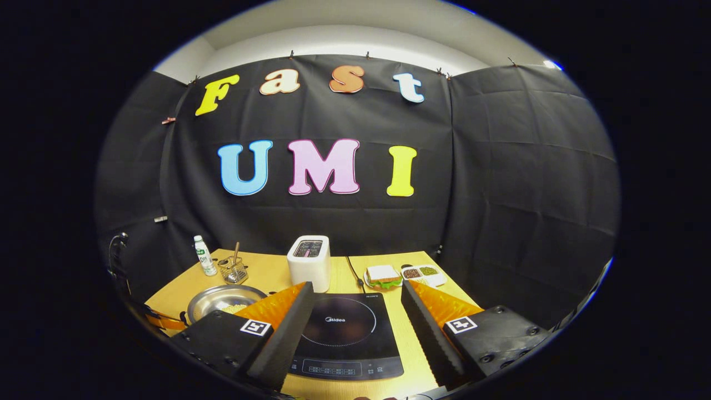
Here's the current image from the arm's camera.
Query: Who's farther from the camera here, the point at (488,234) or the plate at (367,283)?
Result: point at (488,234)
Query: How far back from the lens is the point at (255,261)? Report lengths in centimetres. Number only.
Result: 72.5
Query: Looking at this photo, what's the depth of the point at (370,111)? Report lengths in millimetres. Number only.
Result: 903
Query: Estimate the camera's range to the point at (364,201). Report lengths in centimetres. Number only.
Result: 96.3
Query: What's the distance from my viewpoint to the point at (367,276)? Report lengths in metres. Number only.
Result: 0.622
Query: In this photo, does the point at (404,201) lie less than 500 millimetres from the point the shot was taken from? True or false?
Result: false
